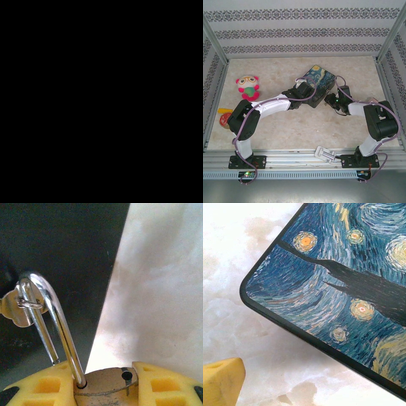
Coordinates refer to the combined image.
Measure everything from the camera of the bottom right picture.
- to point at the tin box located at (371, 279) how must the gripper move in left right and up down
Measure in centimeters.
- Right by 2.7 cm / up by 4.1 cm
- How far forward along the gripper's pointing direction does the tin box located at (371, 279) sit relative to the gripper's fingertips (centimeters)?
- Roughly 3.2 cm
